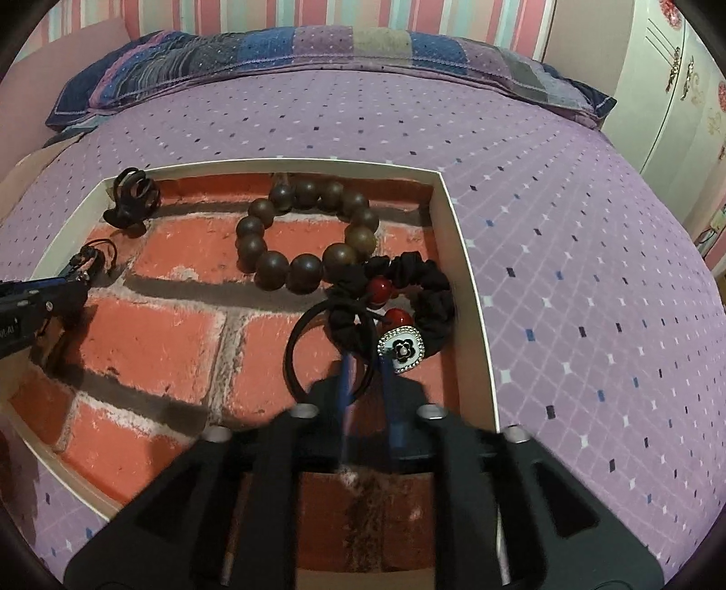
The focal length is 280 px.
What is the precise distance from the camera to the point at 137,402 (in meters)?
0.107

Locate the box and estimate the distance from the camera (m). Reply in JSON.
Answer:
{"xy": [463, 254], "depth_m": 0.143}

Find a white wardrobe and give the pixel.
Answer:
(680, 91)

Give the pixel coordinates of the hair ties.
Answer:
[336,349]

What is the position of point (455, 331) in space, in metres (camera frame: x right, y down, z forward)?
(0.049, 0.022, 0.140)

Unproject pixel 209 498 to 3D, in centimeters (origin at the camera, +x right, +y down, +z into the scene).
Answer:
(-3.3, 4.6, 4.1)

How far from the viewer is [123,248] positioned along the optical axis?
0.555 feet

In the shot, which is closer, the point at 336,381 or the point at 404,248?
the point at 336,381

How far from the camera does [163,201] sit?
0.667 feet

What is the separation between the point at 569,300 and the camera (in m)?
0.173

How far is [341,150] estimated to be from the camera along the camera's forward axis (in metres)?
0.261

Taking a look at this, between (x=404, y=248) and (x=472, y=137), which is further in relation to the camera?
(x=472, y=137)

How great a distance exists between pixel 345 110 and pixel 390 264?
1.046ft

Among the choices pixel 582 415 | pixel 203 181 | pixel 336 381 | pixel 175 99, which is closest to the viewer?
pixel 336 381

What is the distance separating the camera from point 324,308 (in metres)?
0.140

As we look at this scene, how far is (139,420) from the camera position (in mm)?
102

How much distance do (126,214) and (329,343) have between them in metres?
0.199

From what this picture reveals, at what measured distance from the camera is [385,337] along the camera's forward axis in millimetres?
130

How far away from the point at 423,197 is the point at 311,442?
7.45 inches

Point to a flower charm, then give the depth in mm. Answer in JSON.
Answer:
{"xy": [402, 349], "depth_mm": 130}

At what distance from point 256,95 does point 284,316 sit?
48.8 centimetres
